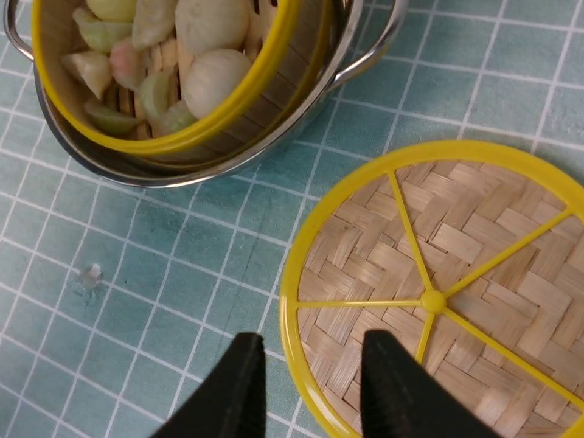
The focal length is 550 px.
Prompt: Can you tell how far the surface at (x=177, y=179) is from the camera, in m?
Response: 0.382

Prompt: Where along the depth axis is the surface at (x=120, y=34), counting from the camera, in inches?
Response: 16.8

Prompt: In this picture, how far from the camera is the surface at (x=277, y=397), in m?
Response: 0.402

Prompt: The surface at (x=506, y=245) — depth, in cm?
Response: 34.1

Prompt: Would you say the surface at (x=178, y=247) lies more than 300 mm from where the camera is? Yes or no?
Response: Yes

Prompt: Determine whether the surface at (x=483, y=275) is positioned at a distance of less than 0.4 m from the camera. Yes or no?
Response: Yes

